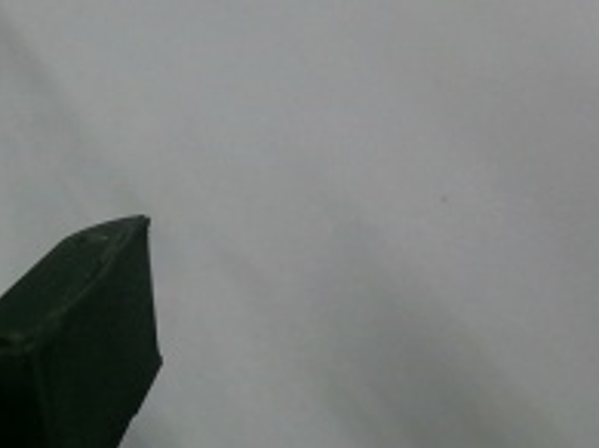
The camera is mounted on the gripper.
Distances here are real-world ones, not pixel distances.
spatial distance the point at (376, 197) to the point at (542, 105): 55 millimetres
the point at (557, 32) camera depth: 193 millimetres
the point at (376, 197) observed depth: 177 millimetres
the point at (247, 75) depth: 196 millimetres
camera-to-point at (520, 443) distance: 150 millimetres
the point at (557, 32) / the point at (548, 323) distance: 89 millimetres
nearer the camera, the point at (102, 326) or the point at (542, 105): The point at (102, 326)
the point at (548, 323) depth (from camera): 160 millimetres
